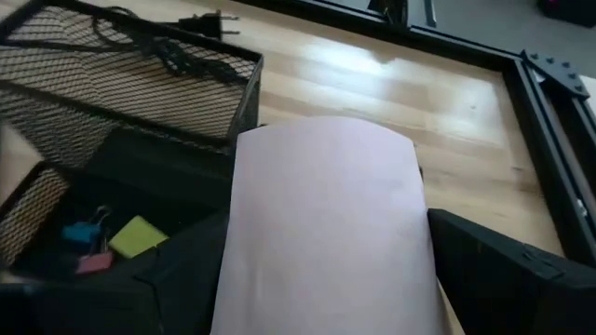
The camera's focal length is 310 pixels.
how far to the blue binder clip from gripper tips in each direction
In centimeters, please. Number only. Count right and down and forward as positive.
=> [-14.4, 4.4, 6.0]
